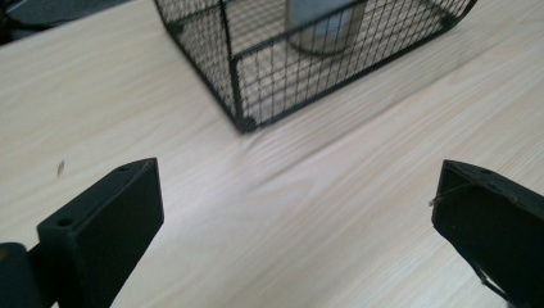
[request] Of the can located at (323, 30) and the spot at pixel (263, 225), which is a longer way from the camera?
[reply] The can located at (323, 30), it's more distant.
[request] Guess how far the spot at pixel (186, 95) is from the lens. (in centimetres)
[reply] Depth: 32.8 cm.
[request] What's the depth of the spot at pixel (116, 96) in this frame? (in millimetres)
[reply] 329 mm.
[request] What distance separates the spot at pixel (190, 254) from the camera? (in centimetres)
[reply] The camera is 23.9 cm from the spot at pixel (190, 254).
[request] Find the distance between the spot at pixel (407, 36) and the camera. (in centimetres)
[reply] It's about 36.6 cm away.
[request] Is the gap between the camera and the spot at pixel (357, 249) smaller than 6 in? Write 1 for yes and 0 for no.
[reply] 0
